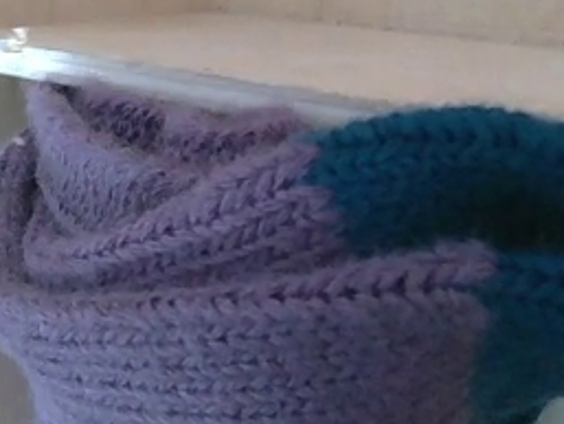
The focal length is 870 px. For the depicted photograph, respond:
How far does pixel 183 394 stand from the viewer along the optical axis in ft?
0.20

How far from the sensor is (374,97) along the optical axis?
2.67 inches

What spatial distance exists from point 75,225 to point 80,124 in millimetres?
10

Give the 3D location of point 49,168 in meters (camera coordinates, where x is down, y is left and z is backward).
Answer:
(-0.004, 0.022, -0.081)

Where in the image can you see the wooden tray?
(468, 60)

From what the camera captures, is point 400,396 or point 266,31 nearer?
point 400,396

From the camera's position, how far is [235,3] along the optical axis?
0.13 m

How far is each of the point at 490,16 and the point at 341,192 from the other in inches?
2.16

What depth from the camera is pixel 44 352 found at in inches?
2.70

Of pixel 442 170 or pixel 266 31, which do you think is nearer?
pixel 442 170

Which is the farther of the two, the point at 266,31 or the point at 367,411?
the point at 266,31

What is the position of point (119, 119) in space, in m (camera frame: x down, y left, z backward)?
(-0.009, 0.015, -0.082)

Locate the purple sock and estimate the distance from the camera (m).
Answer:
[229,348], 0.058 m

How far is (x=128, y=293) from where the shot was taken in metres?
0.07

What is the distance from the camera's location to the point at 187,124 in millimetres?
77

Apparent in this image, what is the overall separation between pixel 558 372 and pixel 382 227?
0.057ft

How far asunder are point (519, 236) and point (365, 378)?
1.6cm

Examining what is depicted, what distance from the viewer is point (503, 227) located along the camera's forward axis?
0.06 metres

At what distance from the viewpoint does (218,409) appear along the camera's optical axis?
0.198 ft
